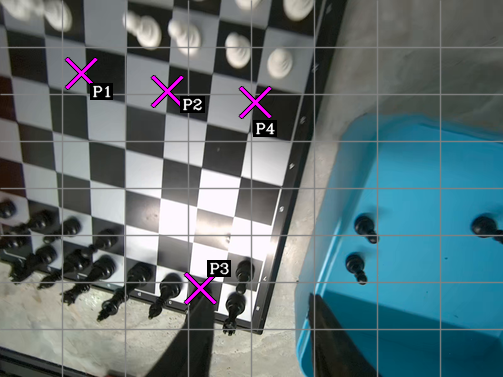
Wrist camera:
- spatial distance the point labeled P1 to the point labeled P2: 2.6 inches
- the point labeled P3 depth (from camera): 7.9 inches
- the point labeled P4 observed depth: 5.9 inches
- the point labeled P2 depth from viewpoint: 6.1 inches
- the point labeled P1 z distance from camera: 6.4 inches
